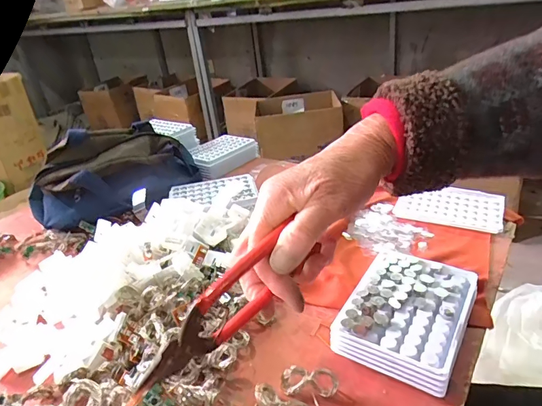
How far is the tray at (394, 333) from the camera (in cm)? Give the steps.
Edges: (331, 323), (455, 361)
Physical span ≈ 11.8 cm
Apparent span = √((455 − 331)² + (361 − 323)²) = 130 px
Focal length ≈ 400 px
Depth = focal length × physical span ÷ apparent span = 400 × 11.8 ÷ 130 = 36.3 cm
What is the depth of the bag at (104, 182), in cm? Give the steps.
Edges: (29, 204), (192, 156)
Physical span ≈ 26.1 cm
Apparent span = √((192 − 29)² + (204 − 156)²) = 170 px
Depth = focal length × physical span ÷ apparent span = 400 × 26.1 ÷ 170 = 61.4 cm
